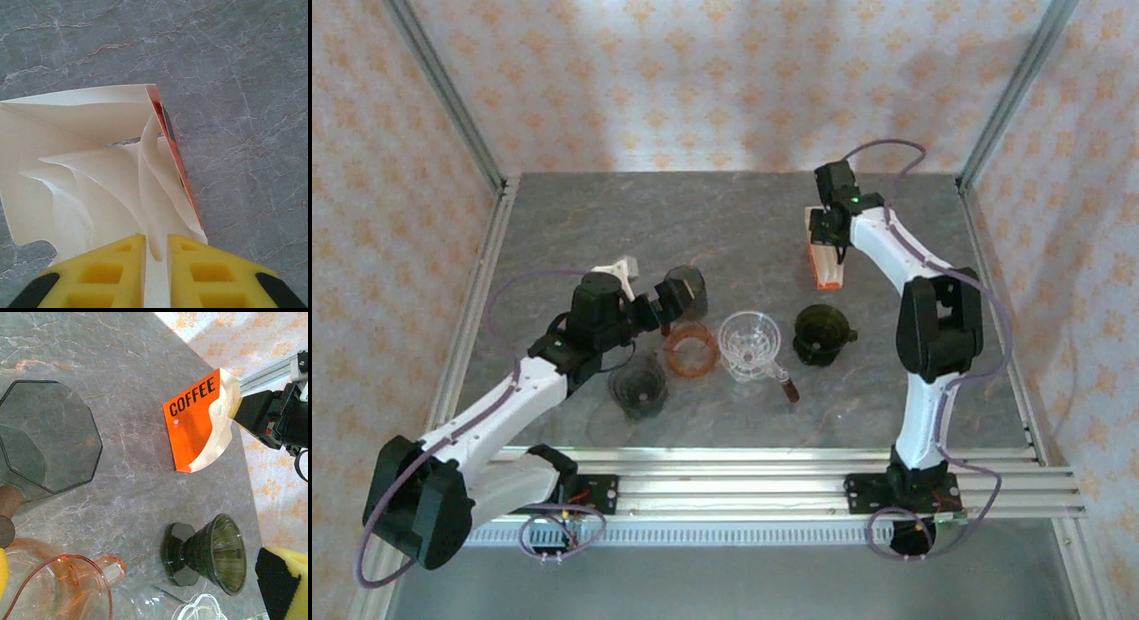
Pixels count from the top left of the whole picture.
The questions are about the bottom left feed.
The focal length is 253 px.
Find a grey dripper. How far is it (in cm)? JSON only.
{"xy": [190, 554], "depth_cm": 34.9}
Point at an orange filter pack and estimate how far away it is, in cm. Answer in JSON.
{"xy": [195, 421], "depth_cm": 40.9}
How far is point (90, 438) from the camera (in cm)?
19.5
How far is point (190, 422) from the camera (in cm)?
41.7
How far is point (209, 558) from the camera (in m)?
0.308
